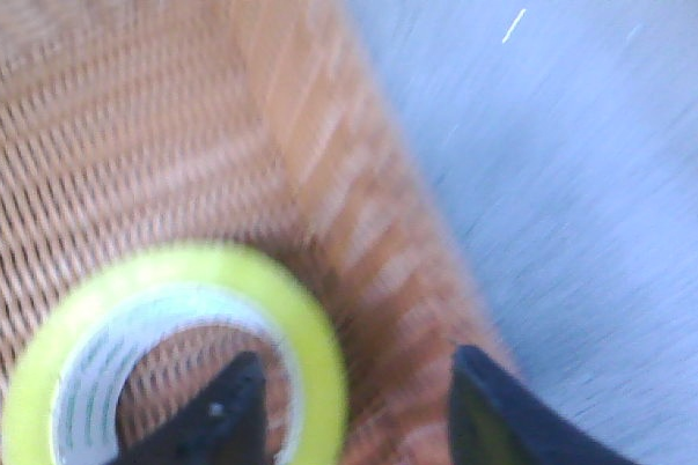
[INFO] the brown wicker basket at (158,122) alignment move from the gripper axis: Left by 8.7 cm, up by 3.7 cm
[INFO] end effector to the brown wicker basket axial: 16.9 cm
